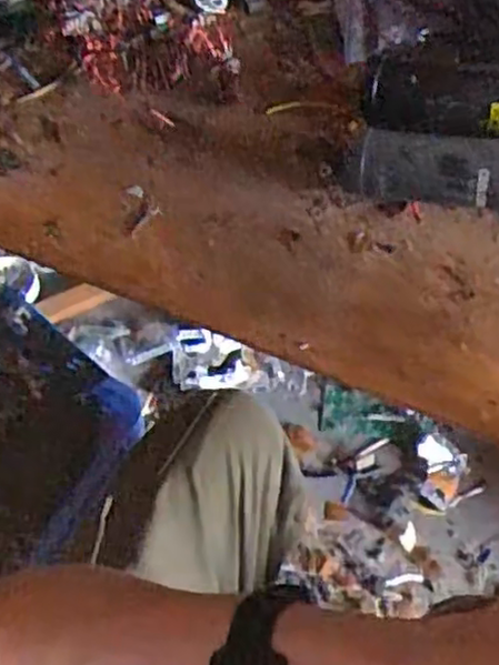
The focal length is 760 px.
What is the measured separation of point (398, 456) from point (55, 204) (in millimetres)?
823

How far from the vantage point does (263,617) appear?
0.32m

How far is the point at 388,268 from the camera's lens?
1.914ft

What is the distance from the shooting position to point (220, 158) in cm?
66.6

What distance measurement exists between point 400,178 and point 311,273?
102 millimetres

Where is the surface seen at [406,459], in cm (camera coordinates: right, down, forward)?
(25.7, 20.6, 127.1)

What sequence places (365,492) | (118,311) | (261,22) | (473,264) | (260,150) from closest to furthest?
1. (473,264)
2. (260,150)
3. (261,22)
4. (365,492)
5. (118,311)

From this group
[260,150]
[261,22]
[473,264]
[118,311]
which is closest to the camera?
[473,264]

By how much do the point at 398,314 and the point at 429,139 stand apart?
0.13 m

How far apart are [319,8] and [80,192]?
0.31m

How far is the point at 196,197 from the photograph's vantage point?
634mm

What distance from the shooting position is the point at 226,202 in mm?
629

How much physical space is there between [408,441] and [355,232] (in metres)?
0.75

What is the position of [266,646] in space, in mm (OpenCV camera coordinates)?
(7, 125, 316)

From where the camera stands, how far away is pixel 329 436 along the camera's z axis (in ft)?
4.33

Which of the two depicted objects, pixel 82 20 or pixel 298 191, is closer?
pixel 298 191

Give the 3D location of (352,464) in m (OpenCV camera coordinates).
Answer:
(0.170, 0.215, 1.272)

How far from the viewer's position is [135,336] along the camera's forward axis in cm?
141.2

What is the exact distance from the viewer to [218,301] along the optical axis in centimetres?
57.0

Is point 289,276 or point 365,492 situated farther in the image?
point 365,492

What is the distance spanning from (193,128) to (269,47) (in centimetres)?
12.0

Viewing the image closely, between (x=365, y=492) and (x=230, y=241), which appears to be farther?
(x=365, y=492)

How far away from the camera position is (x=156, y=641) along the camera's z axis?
0.35 meters
